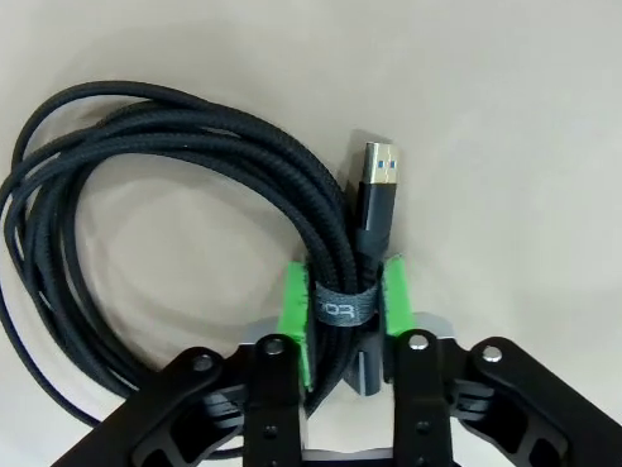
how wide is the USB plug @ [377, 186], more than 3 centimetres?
no
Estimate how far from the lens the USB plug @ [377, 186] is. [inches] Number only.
5.2
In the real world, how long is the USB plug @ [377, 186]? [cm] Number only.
3.4
